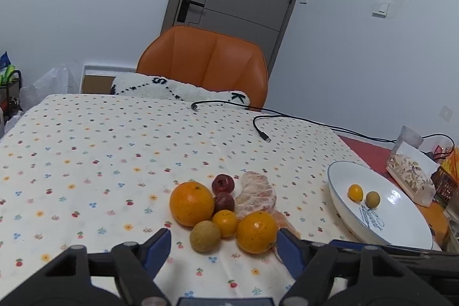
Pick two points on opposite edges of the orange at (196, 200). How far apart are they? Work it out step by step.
Real span ≈ 4.0 cm
Opposite edges: (171, 212), (211, 194)
Span in pixels = √((211 - 171)² + (212 - 194)²) = 44 px
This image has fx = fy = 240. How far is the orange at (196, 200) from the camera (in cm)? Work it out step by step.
Distance from the camera = focal length · real span / span in pixels = 240 · 4.0 / 44 = 21.8 cm
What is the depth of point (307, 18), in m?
1.354
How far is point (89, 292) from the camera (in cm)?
5.8
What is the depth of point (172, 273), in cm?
17.8
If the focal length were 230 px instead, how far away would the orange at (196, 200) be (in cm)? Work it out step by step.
Distance from the camera = focal length · real span / span in pixels = 230 · 4.0 / 44 = 20.9 cm
